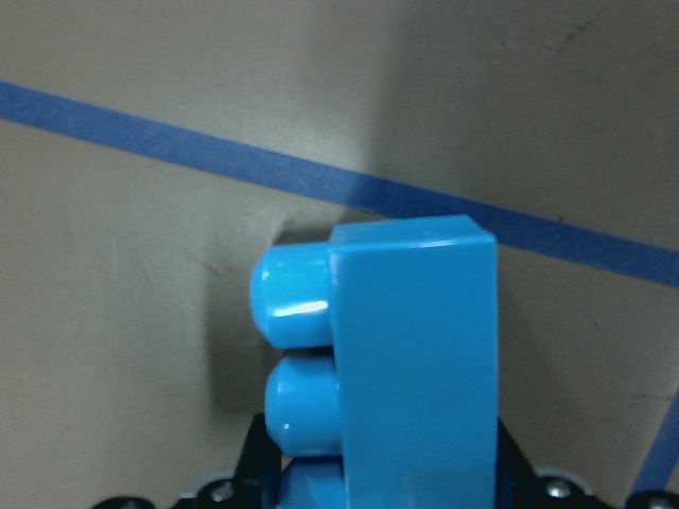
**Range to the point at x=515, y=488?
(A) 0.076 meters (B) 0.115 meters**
B

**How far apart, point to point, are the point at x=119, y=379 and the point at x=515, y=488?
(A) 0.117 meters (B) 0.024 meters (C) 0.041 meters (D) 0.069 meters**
A

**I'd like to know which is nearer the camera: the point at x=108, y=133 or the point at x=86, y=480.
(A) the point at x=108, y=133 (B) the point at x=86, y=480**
A

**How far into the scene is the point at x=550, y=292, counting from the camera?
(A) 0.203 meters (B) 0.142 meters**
B

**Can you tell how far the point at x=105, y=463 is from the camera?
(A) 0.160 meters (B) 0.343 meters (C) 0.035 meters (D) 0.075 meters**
A

